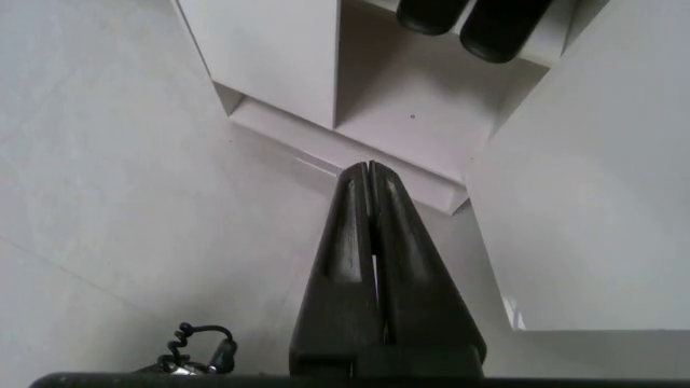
Query: Looking at this photo, what's the depth of point (519, 363) in cm? Just the number.
Result: 66.3
Query: Pick the farther one: point (177, 261) or point (126, 16).
Result: point (126, 16)
Query: Determine whether point (272, 347) or point (319, 192) is closer to the camera.
Result: point (272, 347)
